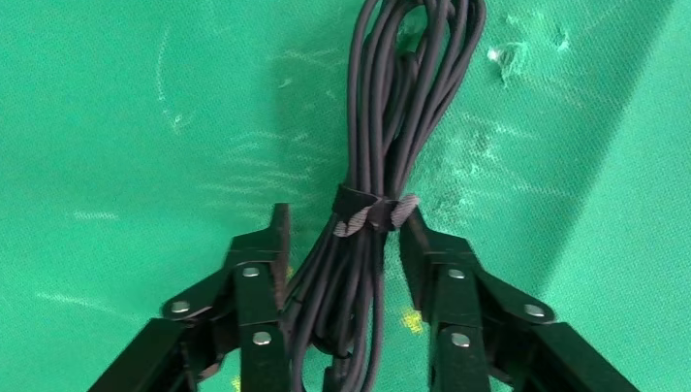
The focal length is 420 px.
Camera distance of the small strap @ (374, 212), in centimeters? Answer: About 15.7 cm from the camera.
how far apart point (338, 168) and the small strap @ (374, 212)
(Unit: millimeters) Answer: Just about 32 mm.
